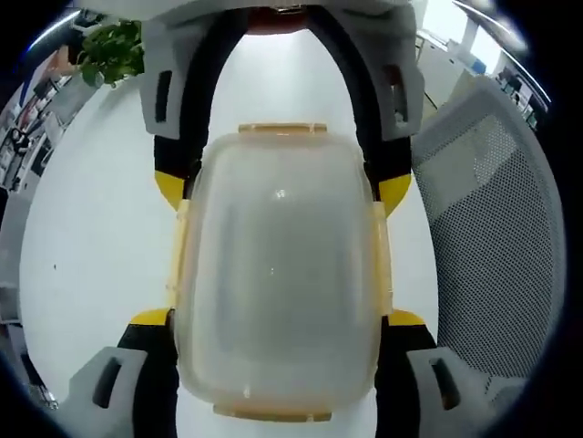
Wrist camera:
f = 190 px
distance from camera to the surface at column 239, row 284, in metres? Round it.
Approximately 0.14 m.
How far back from the lens is the surface at column 297, row 216, in metres? Round it.
Roughly 0.15 m.
Of the surface at column 138, row 270 and the surface at column 387, row 202, which one is farther from the camera?
The surface at column 138, row 270 is the more distant one.
How far is the surface at column 158, row 221 from where the picture was taken, in metres? Round it.
0.18 m from the camera.
